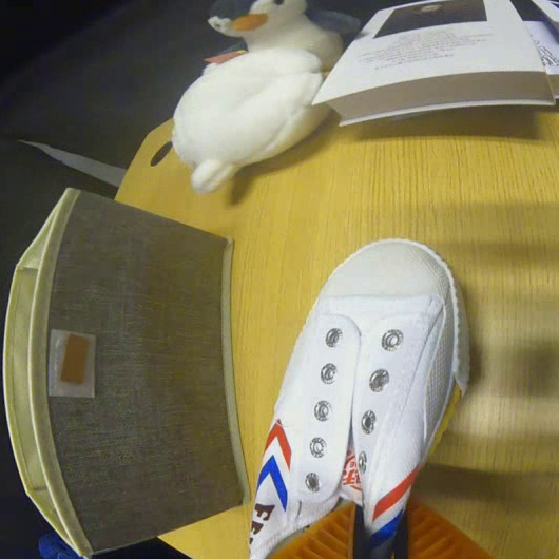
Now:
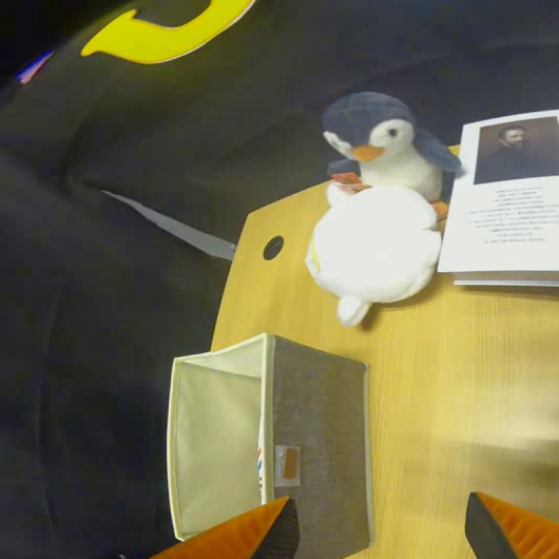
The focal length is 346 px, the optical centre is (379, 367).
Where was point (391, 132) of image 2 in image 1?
moved
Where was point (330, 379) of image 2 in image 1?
moved
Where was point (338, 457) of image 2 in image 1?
moved
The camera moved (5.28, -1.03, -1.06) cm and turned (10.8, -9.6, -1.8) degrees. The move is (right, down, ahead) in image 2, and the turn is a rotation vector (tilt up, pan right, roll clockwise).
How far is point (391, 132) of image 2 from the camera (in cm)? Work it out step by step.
Same point in image 1: it moved, so can't triangulate
Depth ≈ 6.9 cm
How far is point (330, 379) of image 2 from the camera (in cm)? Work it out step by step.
Same point in image 1: it moved, so can't triangulate
Depth ≈ 9.2 cm
